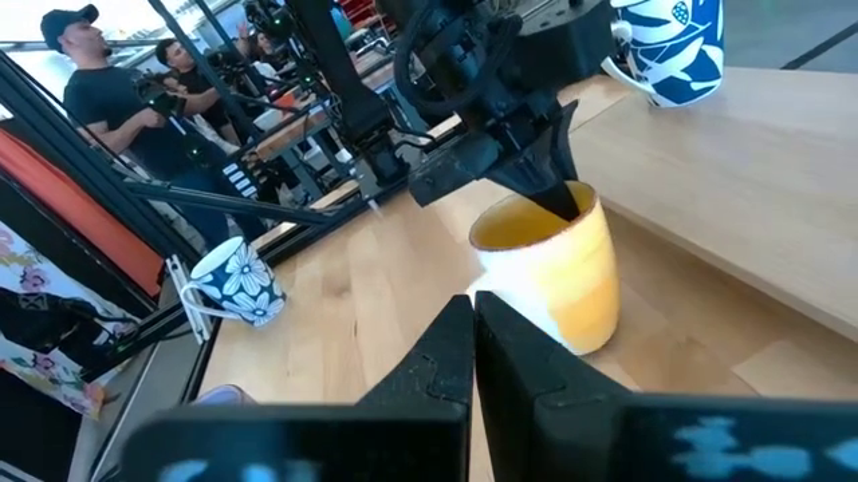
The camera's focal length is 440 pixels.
From the camera's view, does the blue mug seen at <675, 40> sit to the right or to the left of the handle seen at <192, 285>? -> right
Which way along the image's horizontal axis does the white flowered mug seen at <231, 275> need to go to meet the blue mug seen at <675, 40>? Reply with left or right. -> right
Which is it for the blue mug seen at <675, 40> to reach the handle: farther from the camera, or closer to it? -> farther
Does the white flowered mug seen at <231, 275> have a width above 210 mm? Return a boolean. -> false
For reaching the blue mug seen at <675, 40>, does the handle go up or down in the picture? -> up
